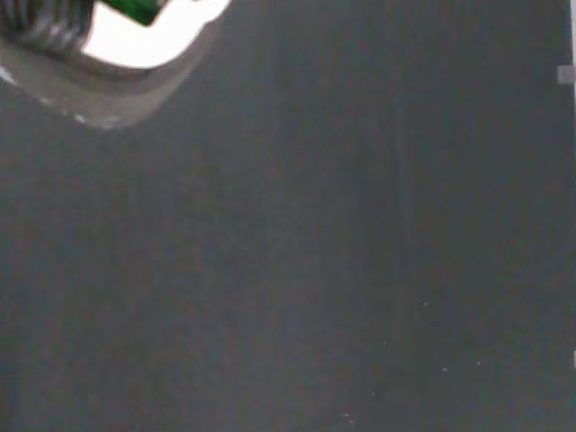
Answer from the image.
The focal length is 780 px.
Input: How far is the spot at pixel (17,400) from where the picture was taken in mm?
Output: 359 mm.
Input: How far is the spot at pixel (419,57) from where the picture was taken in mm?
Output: 603 mm.
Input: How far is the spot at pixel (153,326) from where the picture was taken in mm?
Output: 417 mm.
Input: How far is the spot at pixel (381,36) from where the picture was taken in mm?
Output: 567 mm.
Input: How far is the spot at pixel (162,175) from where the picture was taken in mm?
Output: 421 mm.
